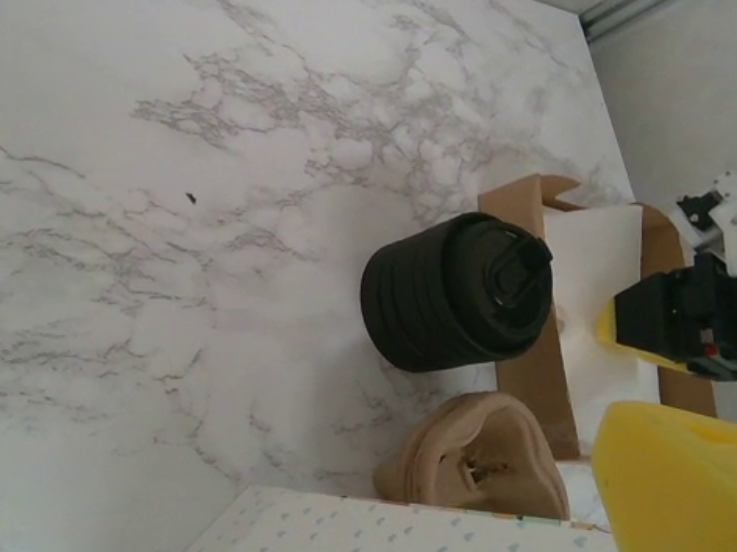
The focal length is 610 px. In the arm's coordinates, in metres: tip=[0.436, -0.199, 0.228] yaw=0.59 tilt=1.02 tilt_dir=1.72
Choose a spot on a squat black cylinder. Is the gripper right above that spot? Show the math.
Squat black cylinder: at (458, 295)
Going straight down, the gripper lands at: (7, 450)
Offset right in the image ~ 0.205 m
Offset up in the image ~ 0.085 m
Image right, in the arm's axes = (cos(yaw), sin(yaw)) = (cos(0.59), sin(0.59)) = (0.831, 0.556)
Image up, in the arm's axes = (-sin(yaw), cos(yaw)) = (-0.556, 0.831)
Move = offset right * image right + offset up * image up = 0.205 * (0.831, 0.556) + 0.085 * (-0.556, 0.831) = (0.123, 0.185) m
New position = tip + move = (0.436, -0.199) + (0.123, 0.185) = (0.559, -0.014) m
Distance to move = sqrt(0.123**2 + 0.185**2) = 0.222 m
Lined up (within 0.02 m)? 0.222 >= 0.02, so no
